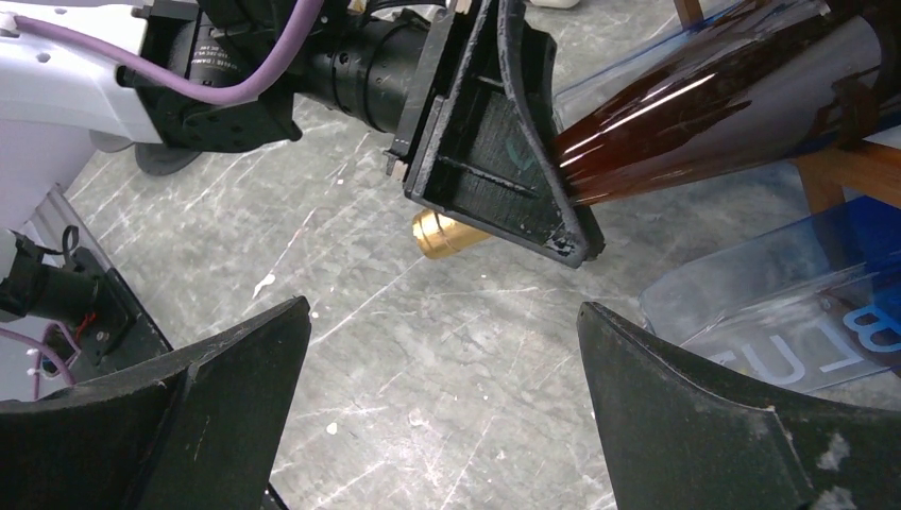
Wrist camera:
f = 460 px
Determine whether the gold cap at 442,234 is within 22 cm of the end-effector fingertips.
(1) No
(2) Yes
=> 2
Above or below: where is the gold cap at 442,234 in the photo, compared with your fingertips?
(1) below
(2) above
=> 2
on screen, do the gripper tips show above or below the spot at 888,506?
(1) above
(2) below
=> 1
